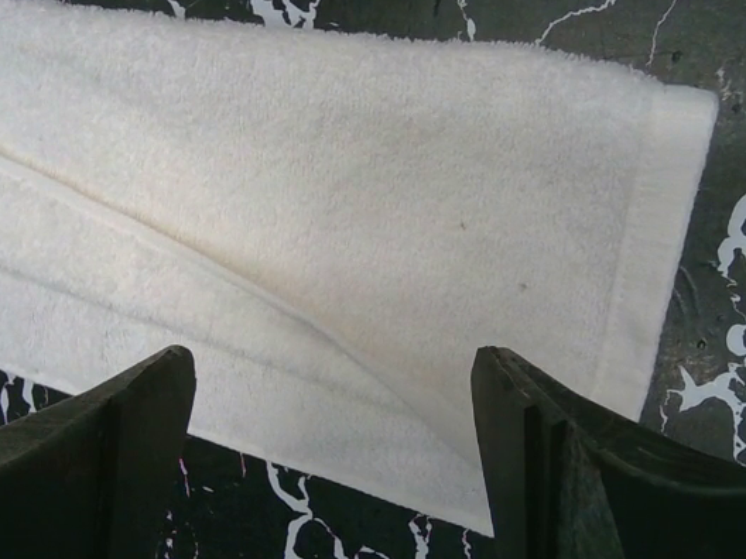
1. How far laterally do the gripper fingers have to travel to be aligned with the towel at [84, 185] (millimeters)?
Should be 100 mm to the left.
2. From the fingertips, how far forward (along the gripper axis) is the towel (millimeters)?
The towel: 103 mm.
